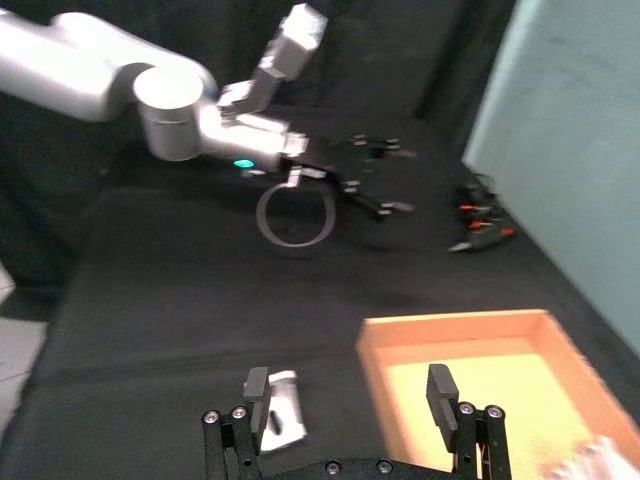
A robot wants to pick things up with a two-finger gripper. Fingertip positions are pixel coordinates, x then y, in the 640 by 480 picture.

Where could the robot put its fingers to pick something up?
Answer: [[449, 187], [503, 212]]

